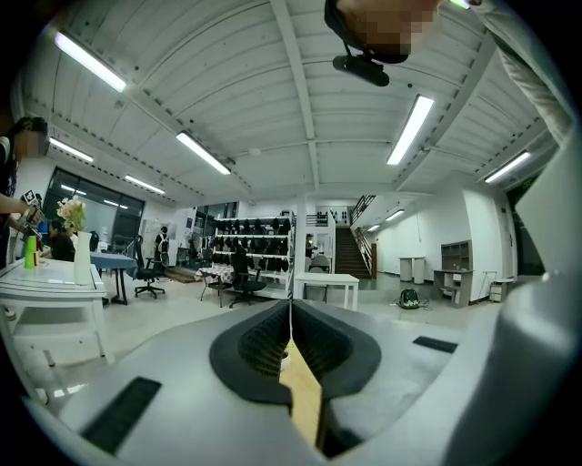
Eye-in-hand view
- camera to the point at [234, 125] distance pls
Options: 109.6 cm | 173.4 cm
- 173.4 cm
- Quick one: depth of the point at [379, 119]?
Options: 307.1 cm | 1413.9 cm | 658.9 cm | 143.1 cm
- 143.1 cm
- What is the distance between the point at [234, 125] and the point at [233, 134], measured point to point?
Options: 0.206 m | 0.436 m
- 0.206 m
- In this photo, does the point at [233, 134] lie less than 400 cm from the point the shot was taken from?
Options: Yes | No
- Yes
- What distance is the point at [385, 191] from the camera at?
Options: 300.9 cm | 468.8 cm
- 300.9 cm
